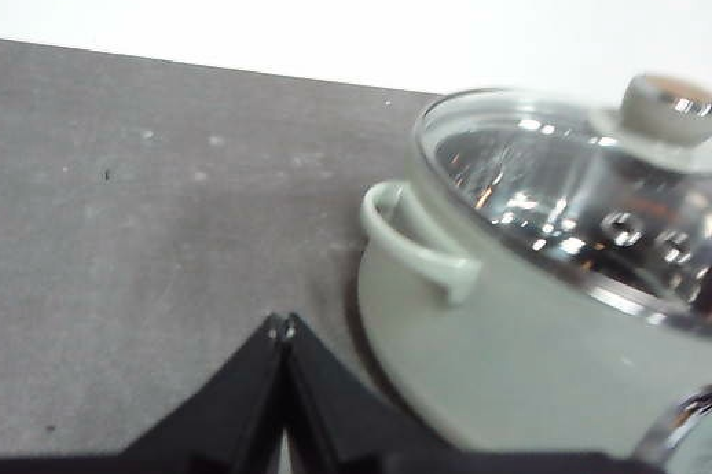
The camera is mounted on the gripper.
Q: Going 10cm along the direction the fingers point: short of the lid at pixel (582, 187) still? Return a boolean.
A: True
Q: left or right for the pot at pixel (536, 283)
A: Right.
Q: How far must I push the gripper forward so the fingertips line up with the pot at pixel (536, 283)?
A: 12.3cm.
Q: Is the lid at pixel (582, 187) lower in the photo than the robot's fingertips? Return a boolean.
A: False.
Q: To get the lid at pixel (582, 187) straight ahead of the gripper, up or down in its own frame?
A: Down.
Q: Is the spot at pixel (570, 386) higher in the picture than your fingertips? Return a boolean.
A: False.
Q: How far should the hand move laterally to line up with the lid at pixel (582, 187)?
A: 20.9cm to the right.
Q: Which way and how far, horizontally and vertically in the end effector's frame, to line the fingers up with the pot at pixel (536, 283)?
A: 10.8cm to the right, 5.1cm down.
